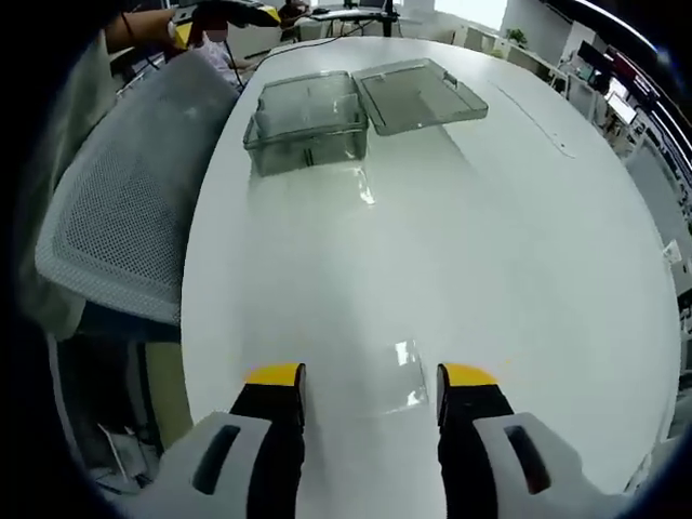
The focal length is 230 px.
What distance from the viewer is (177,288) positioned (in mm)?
165

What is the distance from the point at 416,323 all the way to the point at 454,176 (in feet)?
0.511

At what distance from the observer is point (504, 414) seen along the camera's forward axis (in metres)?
0.057

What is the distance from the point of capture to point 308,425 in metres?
0.123

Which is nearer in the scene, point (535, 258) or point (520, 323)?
point (520, 323)

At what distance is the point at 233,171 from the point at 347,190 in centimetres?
14.0

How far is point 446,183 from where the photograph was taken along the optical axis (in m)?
0.208

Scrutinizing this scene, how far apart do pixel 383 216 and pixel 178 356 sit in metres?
0.223

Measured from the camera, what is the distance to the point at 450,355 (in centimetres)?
14.5

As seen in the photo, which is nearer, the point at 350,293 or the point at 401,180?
the point at 350,293

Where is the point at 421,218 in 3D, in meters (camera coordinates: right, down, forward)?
(0.049, -0.038, 0.189)

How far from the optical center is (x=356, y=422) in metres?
0.126

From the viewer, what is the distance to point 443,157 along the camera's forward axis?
0.225 m

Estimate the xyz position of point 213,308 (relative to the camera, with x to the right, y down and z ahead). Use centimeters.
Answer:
(-12.2, 3.7, 15.3)

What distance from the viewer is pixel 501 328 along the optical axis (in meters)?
0.152

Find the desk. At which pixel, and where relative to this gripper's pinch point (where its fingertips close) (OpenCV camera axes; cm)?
(465, 249), offset (7.4, -6.7, 5.1)

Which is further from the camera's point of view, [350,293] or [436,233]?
[436,233]

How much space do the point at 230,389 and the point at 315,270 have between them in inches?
4.54
